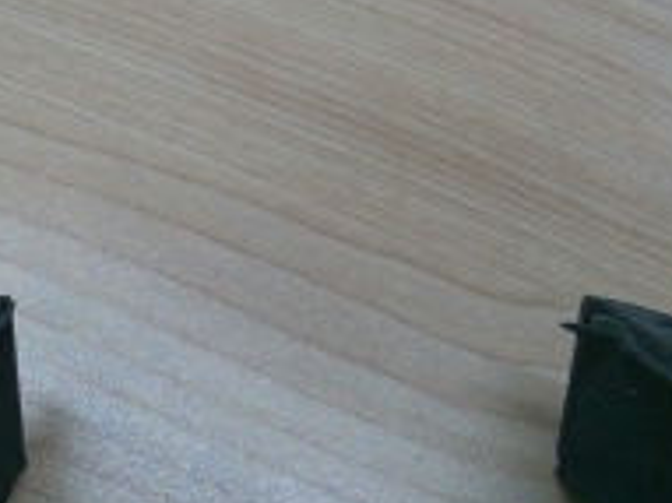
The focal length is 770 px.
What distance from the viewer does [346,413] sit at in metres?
0.107

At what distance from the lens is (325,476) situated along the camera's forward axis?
0.102 m

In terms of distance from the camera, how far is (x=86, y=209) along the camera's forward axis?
11.9 cm

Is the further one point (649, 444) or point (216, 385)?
point (216, 385)

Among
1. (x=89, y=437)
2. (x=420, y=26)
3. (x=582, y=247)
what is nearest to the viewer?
(x=89, y=437)

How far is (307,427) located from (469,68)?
2.94 inches

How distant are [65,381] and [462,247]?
6.4 centimetres

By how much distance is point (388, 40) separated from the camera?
0.147 m

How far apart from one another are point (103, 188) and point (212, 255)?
0.022m

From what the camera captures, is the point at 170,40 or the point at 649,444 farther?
the point at 170,40

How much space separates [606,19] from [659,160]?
34 millimetres

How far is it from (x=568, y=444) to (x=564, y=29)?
0.083m

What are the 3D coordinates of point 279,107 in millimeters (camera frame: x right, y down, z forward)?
(-10, -25, 135)

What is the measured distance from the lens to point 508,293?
0.394 ft

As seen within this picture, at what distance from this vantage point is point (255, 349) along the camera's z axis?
11.0 centimetres

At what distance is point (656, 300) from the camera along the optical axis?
12.2 cm

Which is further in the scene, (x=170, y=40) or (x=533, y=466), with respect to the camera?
(x=170, y=40)

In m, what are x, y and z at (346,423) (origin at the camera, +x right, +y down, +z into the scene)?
(0.001, 0.024, 0.106)

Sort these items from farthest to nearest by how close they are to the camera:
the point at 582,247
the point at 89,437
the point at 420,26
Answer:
1. the point at 420,26
2. the point at 582,247
3. the point at 89,437

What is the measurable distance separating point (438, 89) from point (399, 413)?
0.202 feet

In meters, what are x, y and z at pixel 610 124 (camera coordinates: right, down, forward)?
(0.046, -0.022, 0.141)

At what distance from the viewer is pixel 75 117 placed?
0.129 metres

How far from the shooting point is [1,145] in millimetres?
124
